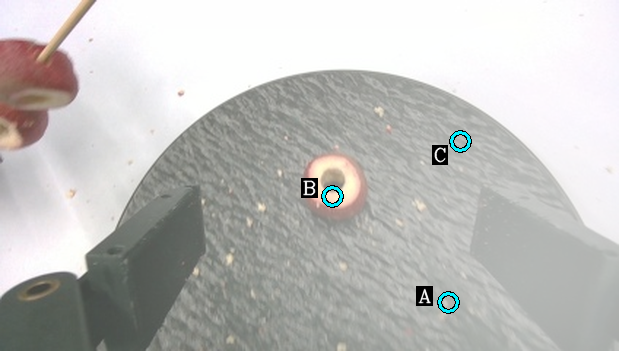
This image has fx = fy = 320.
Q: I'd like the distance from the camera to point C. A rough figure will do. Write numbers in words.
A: one hundred forty-nine millimetres
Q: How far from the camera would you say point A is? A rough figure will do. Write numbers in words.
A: one hundred thirty-two millimetres
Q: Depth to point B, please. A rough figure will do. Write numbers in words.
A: one hundred thirty-nine millimetres
